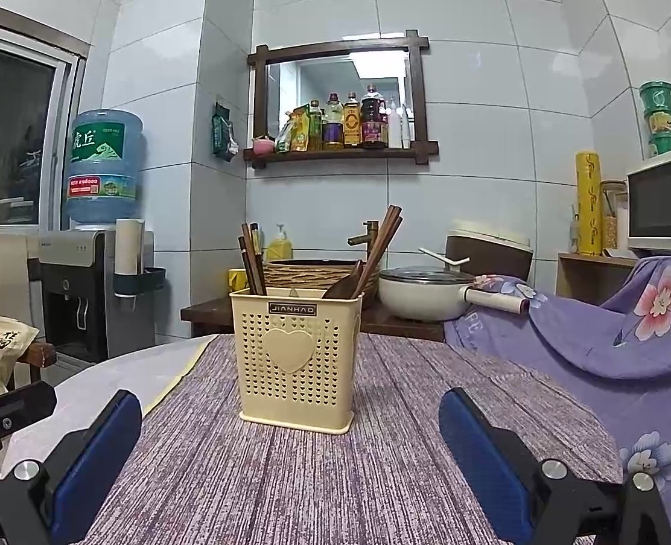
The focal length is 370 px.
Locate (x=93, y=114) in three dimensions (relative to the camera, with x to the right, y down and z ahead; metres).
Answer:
(-0.761, -0.526, 0.936)

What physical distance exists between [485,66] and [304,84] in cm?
77.4

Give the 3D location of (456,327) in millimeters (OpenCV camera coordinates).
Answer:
(325, 143, 948)

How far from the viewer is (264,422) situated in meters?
0.408

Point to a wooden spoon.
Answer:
(343, 286)

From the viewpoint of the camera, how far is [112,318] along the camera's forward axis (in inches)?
39.02

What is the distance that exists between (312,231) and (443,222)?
516 mm

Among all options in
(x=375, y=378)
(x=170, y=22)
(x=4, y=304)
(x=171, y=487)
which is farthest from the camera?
(x=170, y=22)

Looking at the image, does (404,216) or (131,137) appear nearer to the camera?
(131,137)

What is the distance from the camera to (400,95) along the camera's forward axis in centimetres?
136.8

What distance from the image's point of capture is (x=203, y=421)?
1.309ft

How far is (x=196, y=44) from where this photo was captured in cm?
109.8

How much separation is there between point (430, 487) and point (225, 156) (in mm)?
1255

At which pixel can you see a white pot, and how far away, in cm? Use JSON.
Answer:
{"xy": [421, 295], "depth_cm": 95.8}

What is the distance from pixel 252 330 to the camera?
1.312 ft

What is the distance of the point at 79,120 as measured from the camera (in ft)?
3.076

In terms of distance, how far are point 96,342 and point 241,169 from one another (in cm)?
90.0

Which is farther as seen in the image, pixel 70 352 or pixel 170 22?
pixel 170 22

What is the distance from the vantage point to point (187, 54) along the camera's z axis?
110.8 cm
